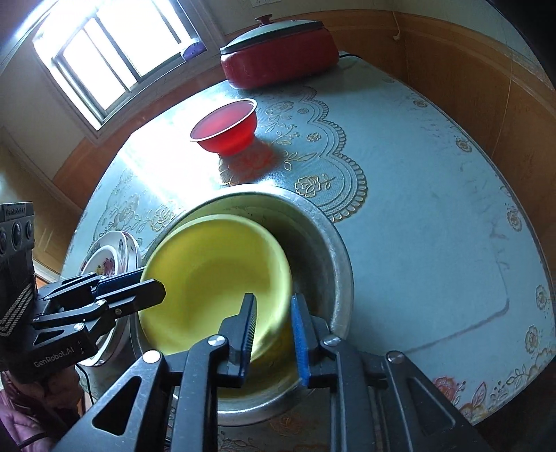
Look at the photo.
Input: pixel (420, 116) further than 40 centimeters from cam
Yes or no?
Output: No.
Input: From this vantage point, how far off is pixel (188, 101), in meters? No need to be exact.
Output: Maybe 0.65 meters.
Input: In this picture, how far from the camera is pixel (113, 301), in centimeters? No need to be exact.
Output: The depth is 11 centimeters.
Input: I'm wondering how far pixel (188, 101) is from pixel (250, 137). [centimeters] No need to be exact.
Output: The distance is about 61 centimeters.
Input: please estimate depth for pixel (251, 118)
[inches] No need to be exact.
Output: Close to 10 inches.
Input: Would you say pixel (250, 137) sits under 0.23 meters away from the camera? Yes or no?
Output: No.
